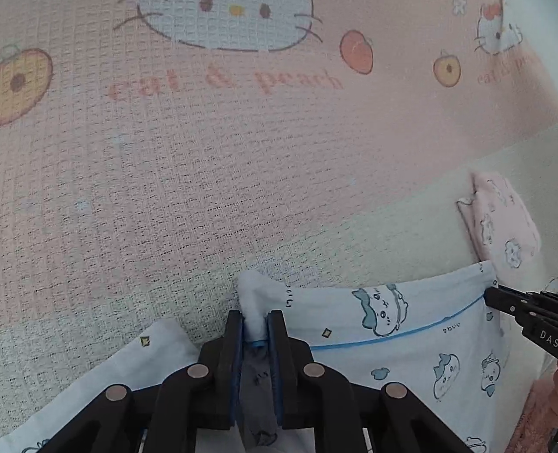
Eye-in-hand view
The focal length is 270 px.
Depth reading at the white garment @ (402, 335)? I need it in mm.
143
Distance from the surface at (317, 409) to the white garment @ (402, 335)? I need it in mm.
110
depth from camera for the surface at (238, 330)
I need it in mm.
91
Estimate how far the surface at (406, 309) lies from the surface at (238, 330) in the physical scene. I need it in mm.
111
Determine whether the surface at (406, 309) is positioned at a distance of less than 280 mm from the camera. Reply YES or NO.
YES.
